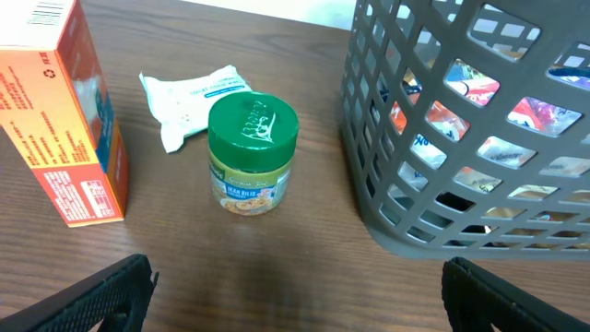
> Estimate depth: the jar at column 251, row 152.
0.198 m
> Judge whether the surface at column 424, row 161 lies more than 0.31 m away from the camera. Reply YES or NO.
NO
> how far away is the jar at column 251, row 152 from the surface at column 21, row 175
0.204 m
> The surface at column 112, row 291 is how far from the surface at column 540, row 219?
0.250 m
